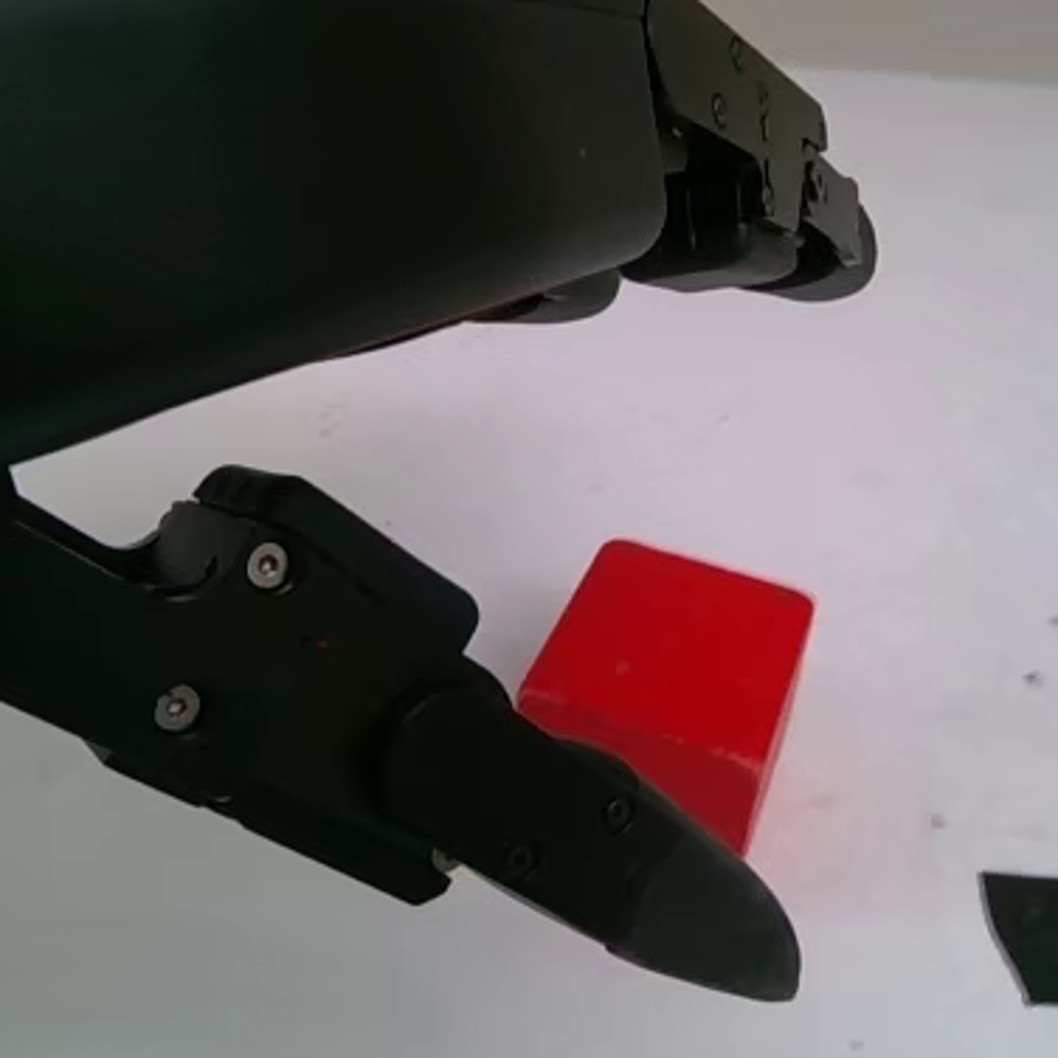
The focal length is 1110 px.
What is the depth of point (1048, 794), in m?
0.244
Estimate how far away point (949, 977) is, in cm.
21.6
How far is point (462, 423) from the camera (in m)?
0.327
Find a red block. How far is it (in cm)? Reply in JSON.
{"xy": [668, 665], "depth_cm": 20.8}
